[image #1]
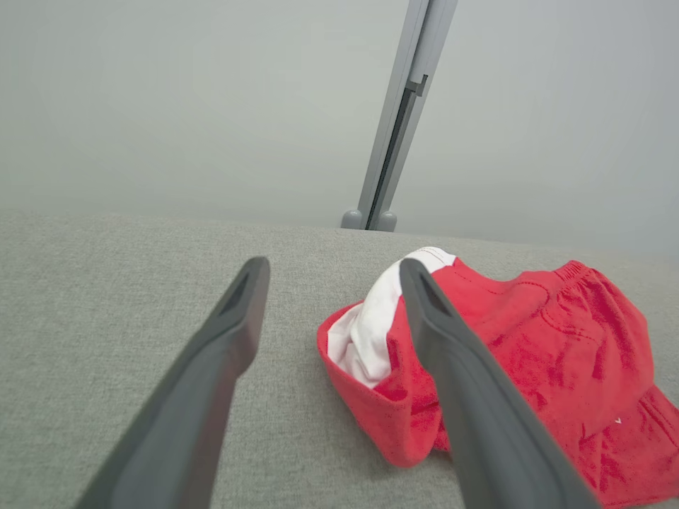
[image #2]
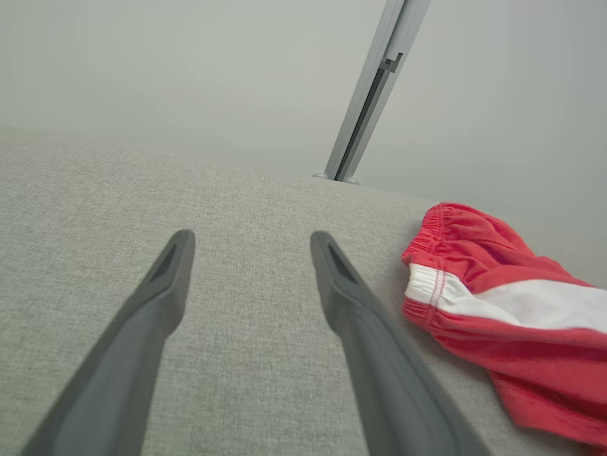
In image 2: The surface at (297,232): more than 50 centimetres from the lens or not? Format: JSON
{"estimate": false}
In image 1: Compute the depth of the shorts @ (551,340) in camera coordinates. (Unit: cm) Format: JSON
{"estimate_cm": 20.9}
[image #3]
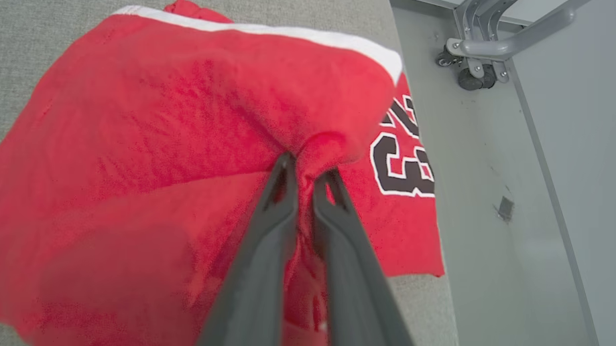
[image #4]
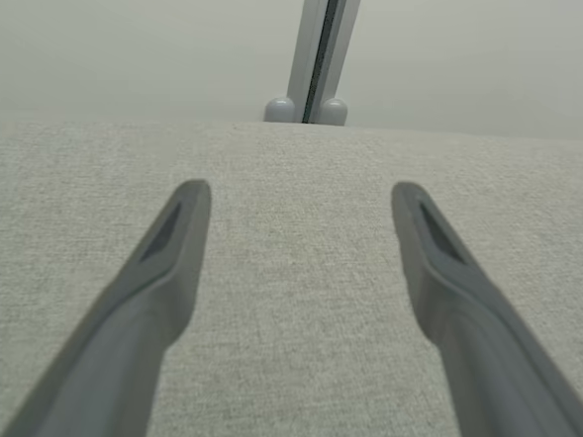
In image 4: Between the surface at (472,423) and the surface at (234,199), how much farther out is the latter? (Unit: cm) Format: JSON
{"estimate_cm": 18.6}
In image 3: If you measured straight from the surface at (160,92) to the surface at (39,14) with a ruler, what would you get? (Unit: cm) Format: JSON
{"estimate_cm": 11.5}
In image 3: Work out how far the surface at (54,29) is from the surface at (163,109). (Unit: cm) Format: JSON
{"estimate_cm": 11.0}
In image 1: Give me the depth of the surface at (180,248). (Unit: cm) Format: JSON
{"estimate_cm": 30.4}
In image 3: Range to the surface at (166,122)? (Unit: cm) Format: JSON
{"estimate_cm": 12.9}
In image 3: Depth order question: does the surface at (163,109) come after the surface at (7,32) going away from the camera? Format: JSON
{"estimate": false}
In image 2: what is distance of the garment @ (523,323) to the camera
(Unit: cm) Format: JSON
{"estimate_cm": 17.9}
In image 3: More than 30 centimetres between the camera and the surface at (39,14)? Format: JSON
{"estimate": false}
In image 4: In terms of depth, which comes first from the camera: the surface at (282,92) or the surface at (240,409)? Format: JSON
{"estimate": "surface at (240,409)"}
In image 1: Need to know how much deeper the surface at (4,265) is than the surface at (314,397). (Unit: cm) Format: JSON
{"estimate_cm": 5.3}
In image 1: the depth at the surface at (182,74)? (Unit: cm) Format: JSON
{"estimate_cm": 49.3}
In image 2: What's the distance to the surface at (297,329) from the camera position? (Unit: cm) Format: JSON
{"estimate_cm": 18.6}
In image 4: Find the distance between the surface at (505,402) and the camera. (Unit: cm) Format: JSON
{"estimate_cm": 6.2}
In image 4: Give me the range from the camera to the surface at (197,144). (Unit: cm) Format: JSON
{"estimate_cm": 29.8}
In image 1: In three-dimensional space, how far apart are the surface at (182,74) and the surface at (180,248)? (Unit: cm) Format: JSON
{"estimate_cm": 33.0}
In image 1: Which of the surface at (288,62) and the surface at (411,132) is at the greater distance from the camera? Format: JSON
{"estimate": "surface at (411,132)"}
